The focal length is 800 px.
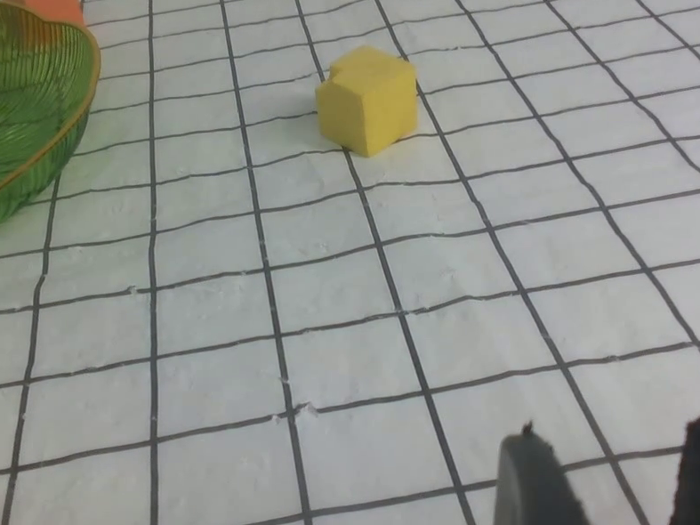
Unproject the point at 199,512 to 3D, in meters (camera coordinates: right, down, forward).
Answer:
(-0.049, 0.082, 0.260)

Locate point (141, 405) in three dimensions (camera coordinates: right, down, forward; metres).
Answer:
(-0.078, 0.053, 0.296)

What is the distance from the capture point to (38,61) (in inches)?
19.07

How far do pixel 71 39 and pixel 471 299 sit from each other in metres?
0.29

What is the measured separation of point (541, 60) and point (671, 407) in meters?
0.24

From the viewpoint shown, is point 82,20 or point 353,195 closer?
point 353,195

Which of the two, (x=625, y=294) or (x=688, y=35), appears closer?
(x=625, y=294)

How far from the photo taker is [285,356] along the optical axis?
308mm

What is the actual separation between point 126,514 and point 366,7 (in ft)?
1.25

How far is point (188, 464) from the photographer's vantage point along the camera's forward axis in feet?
0.90

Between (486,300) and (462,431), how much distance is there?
65 mm

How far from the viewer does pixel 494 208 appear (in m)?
0.36

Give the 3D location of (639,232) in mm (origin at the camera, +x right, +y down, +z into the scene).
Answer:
(120, -12, 344)

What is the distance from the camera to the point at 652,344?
298mm

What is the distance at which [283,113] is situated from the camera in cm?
44.4

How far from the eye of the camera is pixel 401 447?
0.894ft

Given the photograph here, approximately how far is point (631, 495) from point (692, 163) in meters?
0.18

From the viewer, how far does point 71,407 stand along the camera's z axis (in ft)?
0.98

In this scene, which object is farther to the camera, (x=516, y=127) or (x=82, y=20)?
(x=82, y=20)

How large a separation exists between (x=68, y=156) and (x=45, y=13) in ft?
0.48

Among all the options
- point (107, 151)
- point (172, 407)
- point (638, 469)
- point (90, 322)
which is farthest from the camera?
point (107, 151)

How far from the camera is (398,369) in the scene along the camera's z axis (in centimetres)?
29.9

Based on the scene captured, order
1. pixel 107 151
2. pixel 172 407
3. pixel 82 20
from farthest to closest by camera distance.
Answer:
pixel 82 20 → pixel 107 151 → pixel 172 407
